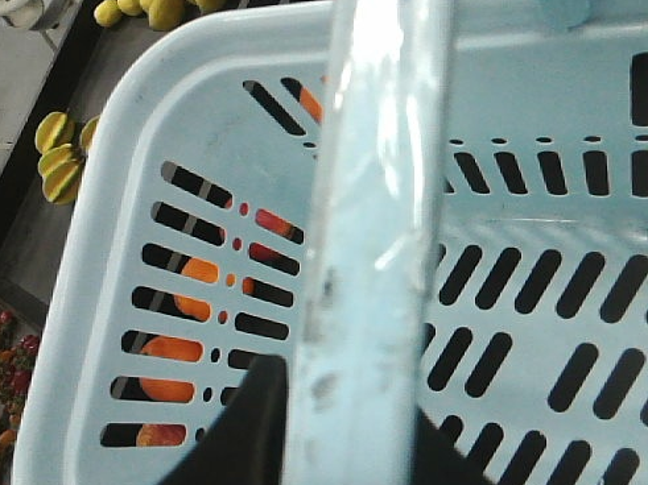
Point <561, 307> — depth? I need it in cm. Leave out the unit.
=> 30.0
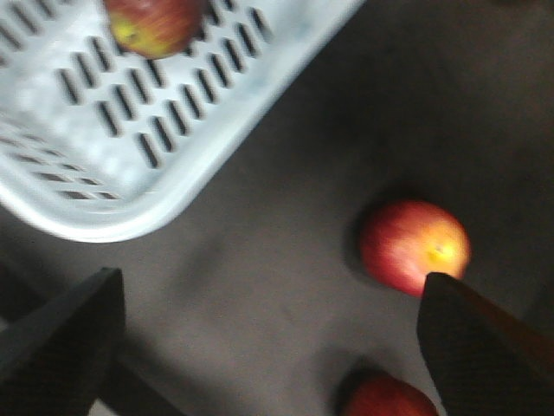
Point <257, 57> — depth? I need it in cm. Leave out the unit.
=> 37.2
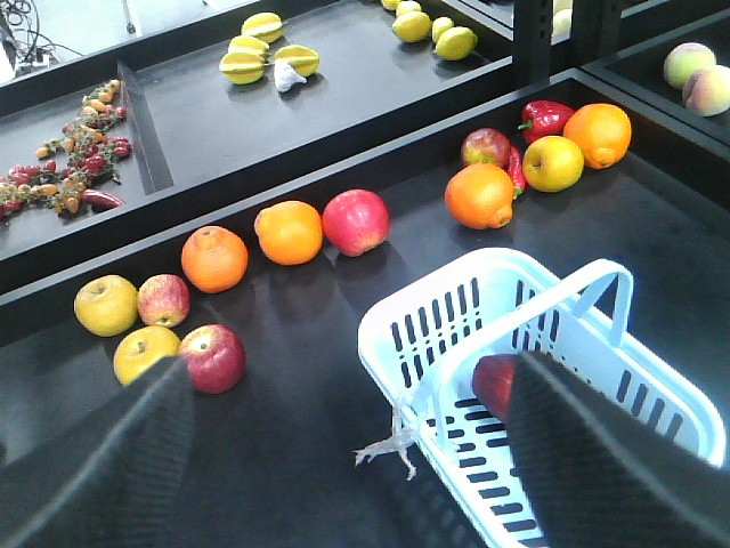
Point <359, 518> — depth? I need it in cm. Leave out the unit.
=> 55.1
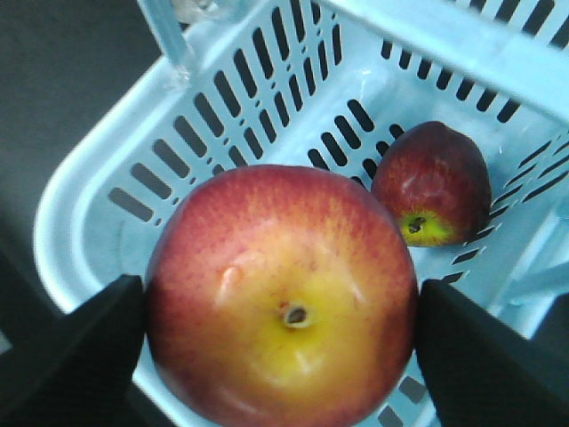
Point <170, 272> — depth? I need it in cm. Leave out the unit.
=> 11.0
